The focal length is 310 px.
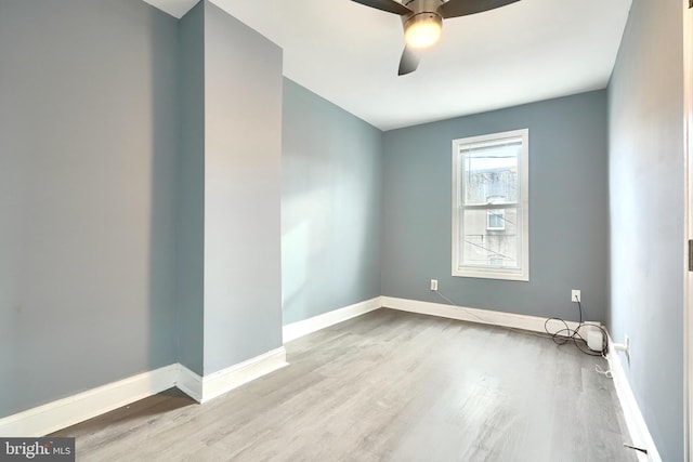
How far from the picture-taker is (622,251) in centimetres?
227

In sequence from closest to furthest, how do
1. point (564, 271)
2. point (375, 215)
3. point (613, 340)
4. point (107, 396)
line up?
point (107, 396)
point (613, 340)
point (564, 271)
point (375, 215)

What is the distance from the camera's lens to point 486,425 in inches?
68.9

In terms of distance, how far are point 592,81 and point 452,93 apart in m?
1.30

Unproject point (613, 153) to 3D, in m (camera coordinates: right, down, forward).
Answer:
(2.31, -0.68, 2.69)

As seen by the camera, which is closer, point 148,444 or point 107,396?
point 148,444

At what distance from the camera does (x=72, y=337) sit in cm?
174

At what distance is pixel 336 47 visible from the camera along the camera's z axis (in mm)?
2512

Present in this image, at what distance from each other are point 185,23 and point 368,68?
149cm

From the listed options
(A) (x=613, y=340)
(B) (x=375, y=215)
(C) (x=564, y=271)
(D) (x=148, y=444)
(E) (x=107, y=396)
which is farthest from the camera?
(B) (x=375, y=215)

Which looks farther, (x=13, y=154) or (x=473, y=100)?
(x=473, y=100)

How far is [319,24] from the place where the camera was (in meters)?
2.23

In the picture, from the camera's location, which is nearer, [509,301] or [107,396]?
[107,396]

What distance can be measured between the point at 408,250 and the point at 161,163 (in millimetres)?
3167

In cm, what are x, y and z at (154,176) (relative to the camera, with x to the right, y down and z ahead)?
(-129, -36, 208)

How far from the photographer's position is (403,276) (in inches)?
172

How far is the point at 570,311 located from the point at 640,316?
1.77 metres

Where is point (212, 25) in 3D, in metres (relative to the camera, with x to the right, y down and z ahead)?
(-0.89, -1.36, 2.06)

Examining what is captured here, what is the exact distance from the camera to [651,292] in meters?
1.53

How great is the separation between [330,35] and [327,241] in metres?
2.06

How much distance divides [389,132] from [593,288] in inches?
123

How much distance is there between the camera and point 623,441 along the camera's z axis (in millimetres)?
1620

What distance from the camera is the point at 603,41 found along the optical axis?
236 centimetres
